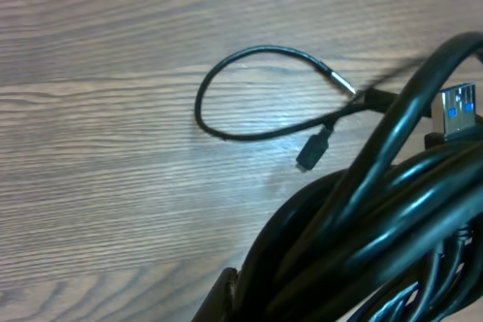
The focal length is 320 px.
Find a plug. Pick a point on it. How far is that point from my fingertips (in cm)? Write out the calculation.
Where the fingertips would meet: at (263, 286), depth ~ 9.5 cm
Plug: at (314, 149), depth ~ 28.2 cm
Ahead = object depth - fingertip depth = 28.2 - 9.5 = 18.7 cm
Right of the fingertips ~ 4.4 cm
Down from the fingertips ~ -5.6 cm
Total distance = sqrt(ahead**2 + right**2 + down**2) = sqrt(18.7**2 + 4.4**2 + (-5.6)**2) = 20.0 cm
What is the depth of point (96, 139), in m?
0.259
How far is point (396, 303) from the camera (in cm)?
12.1
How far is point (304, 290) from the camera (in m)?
0.072
